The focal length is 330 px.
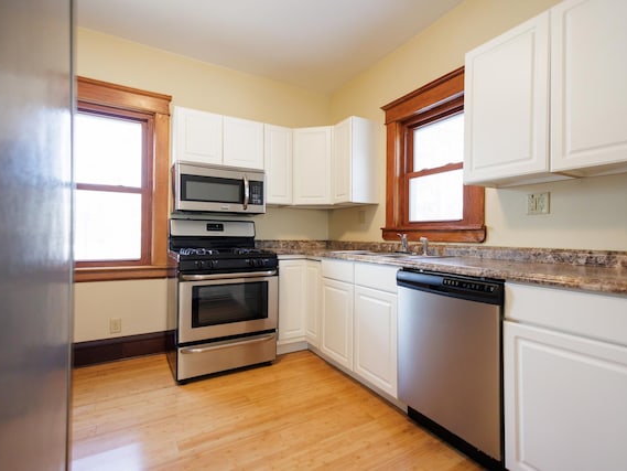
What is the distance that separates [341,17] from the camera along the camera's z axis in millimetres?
2367

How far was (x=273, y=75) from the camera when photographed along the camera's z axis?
3275 millimetres

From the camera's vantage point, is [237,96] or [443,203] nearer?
[443,203]

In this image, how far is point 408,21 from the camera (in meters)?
2.37

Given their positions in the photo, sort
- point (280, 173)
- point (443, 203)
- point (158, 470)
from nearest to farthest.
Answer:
point (158, 470) → point (443, 203) → point (280, 173)

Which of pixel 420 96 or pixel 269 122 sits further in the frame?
pixel 269 122

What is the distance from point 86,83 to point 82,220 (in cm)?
105

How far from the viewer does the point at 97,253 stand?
2679 mm

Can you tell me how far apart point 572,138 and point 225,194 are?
2.28 meters

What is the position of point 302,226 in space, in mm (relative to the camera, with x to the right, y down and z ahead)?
(-113, -94, 3526)

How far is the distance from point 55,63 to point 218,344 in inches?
89.3

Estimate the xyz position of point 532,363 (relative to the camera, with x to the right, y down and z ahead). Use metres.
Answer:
(0.82, 0.48, 1.19)

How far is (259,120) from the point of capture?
329cm

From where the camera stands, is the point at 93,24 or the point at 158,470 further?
the point at 93,24

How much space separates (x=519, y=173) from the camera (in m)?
1.57

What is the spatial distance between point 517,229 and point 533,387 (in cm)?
96

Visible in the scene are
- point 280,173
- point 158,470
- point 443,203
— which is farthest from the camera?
point 280,173

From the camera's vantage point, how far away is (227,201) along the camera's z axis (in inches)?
107

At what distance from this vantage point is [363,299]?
209 centimetres

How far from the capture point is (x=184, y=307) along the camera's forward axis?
2.24 metres

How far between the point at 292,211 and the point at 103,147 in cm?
172

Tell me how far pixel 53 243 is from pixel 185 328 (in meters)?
2.11

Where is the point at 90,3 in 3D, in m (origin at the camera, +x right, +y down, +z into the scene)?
(-1.53, -1.59, 2.31)
